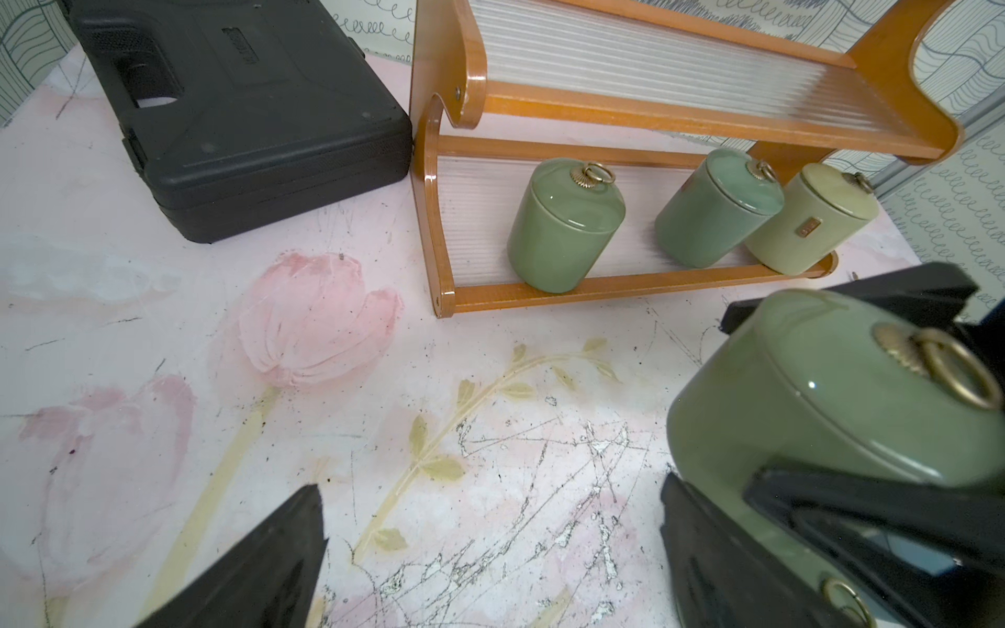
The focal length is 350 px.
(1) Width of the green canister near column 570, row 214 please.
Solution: Approximately 7.0cm
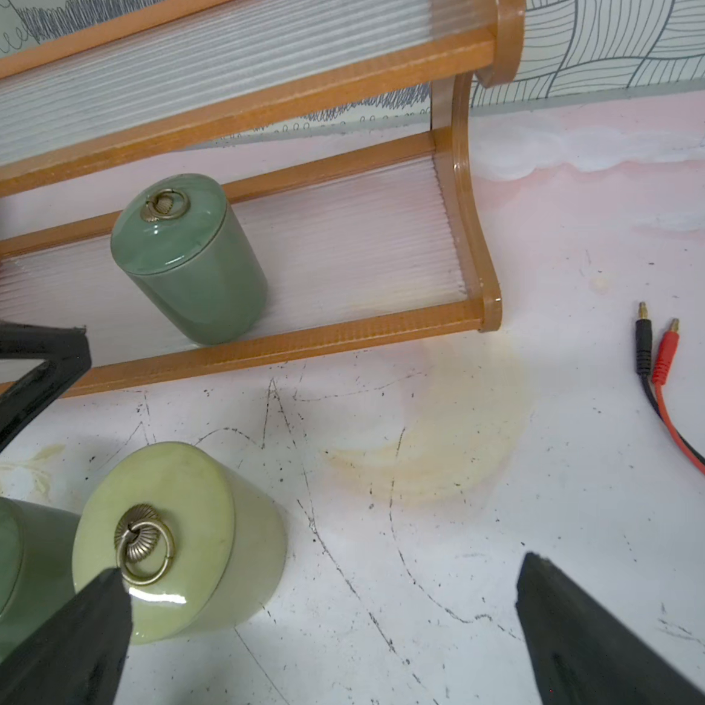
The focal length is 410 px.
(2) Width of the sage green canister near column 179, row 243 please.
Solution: Approximately 7.4cm
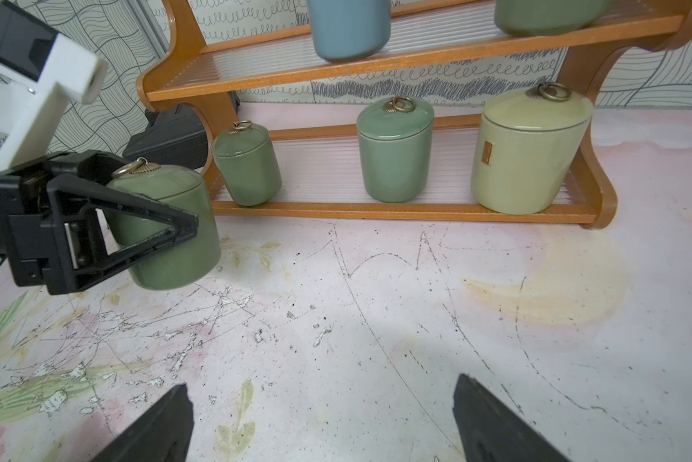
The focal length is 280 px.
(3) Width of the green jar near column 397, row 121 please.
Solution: Approximately 7.5cm
